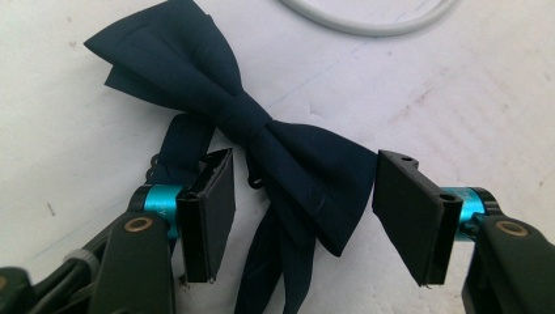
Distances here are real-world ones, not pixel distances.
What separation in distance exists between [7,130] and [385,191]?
14.6cm

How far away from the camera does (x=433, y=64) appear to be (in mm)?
146

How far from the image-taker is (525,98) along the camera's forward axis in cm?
15.0

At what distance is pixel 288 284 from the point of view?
0.105 m

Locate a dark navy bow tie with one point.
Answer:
(262, 140)

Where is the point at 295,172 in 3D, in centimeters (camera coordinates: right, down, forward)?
(0.7, 0.6, 10.7)

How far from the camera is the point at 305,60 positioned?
0.448ft

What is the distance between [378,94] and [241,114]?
0.072 meters

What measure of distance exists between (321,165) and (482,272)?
0.200 ft

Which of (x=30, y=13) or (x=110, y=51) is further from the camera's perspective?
(x=30, y=13)

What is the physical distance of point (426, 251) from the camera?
70 mm

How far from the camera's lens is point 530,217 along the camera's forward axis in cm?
13.6

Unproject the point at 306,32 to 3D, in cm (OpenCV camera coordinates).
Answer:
(1.4, -6.2, 14.0)

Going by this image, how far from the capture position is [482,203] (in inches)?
2.93

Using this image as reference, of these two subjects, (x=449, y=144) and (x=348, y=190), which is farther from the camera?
(x=449, y=144)

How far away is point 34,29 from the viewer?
0.401ft

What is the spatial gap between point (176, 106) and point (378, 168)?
8.0cm

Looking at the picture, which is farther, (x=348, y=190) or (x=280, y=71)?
(x=280, y=71)
